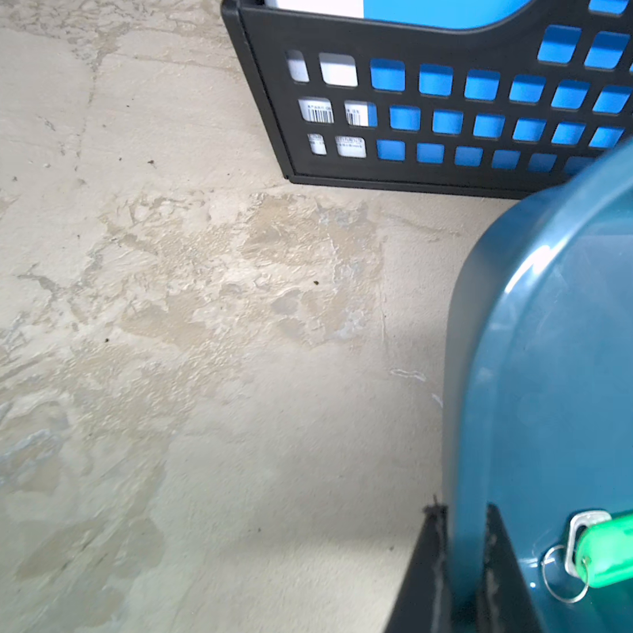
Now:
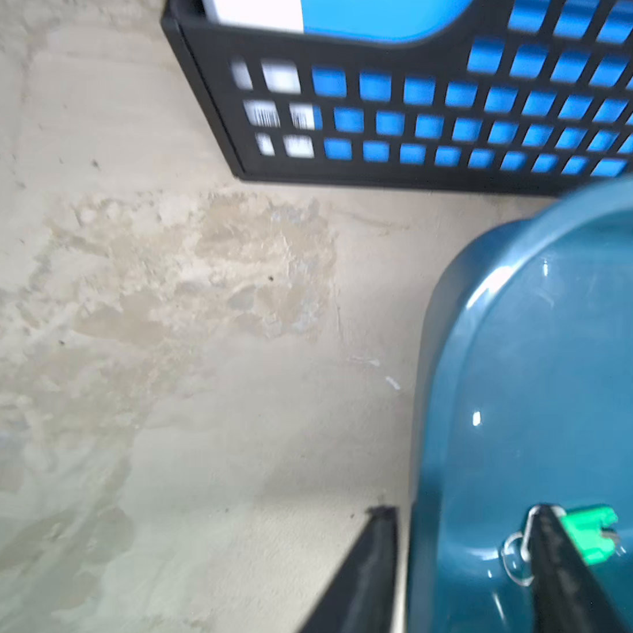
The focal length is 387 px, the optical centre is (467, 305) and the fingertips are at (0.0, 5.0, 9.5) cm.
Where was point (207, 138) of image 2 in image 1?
[260, 139]
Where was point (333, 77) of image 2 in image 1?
[391, 72]
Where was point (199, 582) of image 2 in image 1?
[226, 609]
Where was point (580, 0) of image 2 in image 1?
out of view
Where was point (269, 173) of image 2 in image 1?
[319, 174]
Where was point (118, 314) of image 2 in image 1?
[163, 313]
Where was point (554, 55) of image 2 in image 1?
out of view
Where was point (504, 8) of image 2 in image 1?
out of view
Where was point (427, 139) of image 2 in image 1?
[486, 139]
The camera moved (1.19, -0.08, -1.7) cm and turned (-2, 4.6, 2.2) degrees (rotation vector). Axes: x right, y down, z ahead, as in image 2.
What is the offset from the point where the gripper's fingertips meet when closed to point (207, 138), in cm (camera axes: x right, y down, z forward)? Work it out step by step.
Match in image 1: (260, 139)
Lens distortion: small
Corrected for the turn = (260, 139) rotated by (2, -4.6, -2.2) degrees = (207, 123)
Parallax in y = 123 − 138 = -15 px
Pixels from centre = 123 − 305 = -182 px
Depth = (focal length × move down − pixels from centre × move ahead) / parallax = (387 × (-0.08) − (-182) × (-1.7)) / (-15) = (-30.96 − 309.4) / (-15) = -340.36 / (-15) = 22.7 cm
Right of the camera ≈ -15.2 cm
Down from the camera ≈ -9.2 cm
From the fingertips = (right, down, depth) − fingertips = (-15.2, -9.2, 22.7) − (0.0, 5.0, 9.5) = (-15.2, -14.2, 13.2) cm
Would the fingertips close on that exact spot? no
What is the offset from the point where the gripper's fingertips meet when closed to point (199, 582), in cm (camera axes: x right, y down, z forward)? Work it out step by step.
Match in image 1: (226, 609)
Lens distortion: small
Corrected for the turn = (226, 609) rotated by (2, -4.6, -2.2) degrees = (200, 613)
Parallax in y = 613 − 582 = 31 px
Pixels from centre = 613 − 305 = 308 px
Depth = (focal length × move down − pixels from centre × move ahead) / parallax = (387 × (-0.08) − 308 × (-1.7)) / 31 = (-30.96 − (-523.6)) / 31 = 492.64 / 31 = 15.9 cm
Right of the camera ≈ -11.0 cm
Down from the camera ≈ 10.7 cm
From the fingertips = (right, down, depth) − fingertips = (-11.0, 10.7, 15.9) − (0.0, 5.0, 9.5) = (-11.0, 5.7, 6.4) cm
Would the fingertips close on that exact spot? no
